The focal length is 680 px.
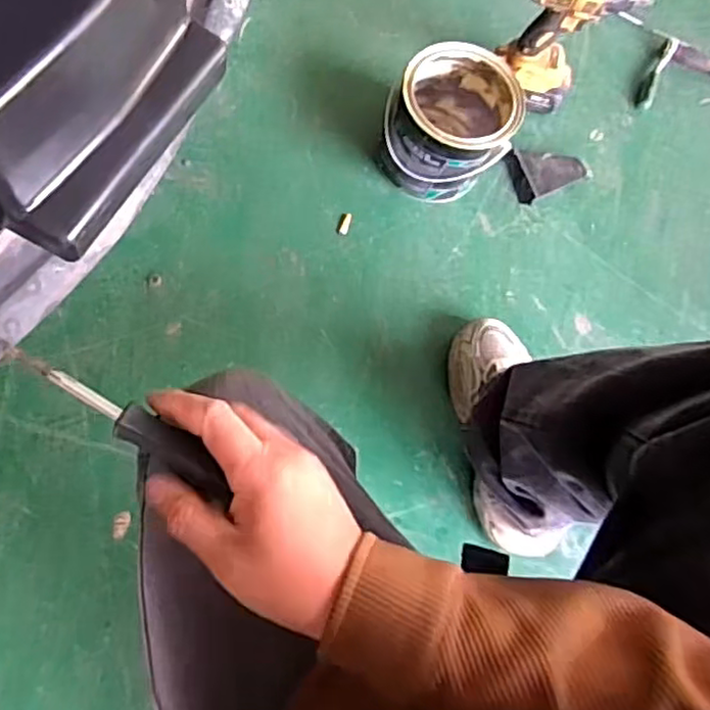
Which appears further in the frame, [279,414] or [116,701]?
[116,701]

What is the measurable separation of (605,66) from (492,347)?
556mm

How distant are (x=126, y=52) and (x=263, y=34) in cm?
63.6

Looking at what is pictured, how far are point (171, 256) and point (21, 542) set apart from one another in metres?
0.395

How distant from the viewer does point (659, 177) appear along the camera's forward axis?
1084 mm

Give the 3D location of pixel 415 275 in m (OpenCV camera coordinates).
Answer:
(0.078, -0.114, 0.956)

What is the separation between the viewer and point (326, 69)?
1022mm

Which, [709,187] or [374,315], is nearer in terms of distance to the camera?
[374,315]

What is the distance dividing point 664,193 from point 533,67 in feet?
0.913

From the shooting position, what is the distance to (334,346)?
91.5 centimetres

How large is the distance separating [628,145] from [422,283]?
417 mm

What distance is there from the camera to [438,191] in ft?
3.190

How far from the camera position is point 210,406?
385 mm

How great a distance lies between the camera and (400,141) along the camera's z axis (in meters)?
0.911

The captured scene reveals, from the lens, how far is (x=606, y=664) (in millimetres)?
364

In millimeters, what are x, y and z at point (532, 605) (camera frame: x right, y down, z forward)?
(87, 125, 386)

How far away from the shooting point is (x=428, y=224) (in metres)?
0.983

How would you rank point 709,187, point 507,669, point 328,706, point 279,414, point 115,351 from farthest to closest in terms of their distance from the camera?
point 709,187, point 115,351, point 279,414, point 328,706, point 507,669

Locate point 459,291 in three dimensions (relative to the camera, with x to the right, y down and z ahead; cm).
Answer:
(13.8, -9.3, 97.1)

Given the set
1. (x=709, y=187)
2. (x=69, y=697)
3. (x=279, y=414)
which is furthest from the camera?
(x=709, y=187)

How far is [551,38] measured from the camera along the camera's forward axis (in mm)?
951

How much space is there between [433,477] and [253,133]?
53.6 cm

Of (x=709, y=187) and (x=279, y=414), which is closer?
(x=279, y=414)
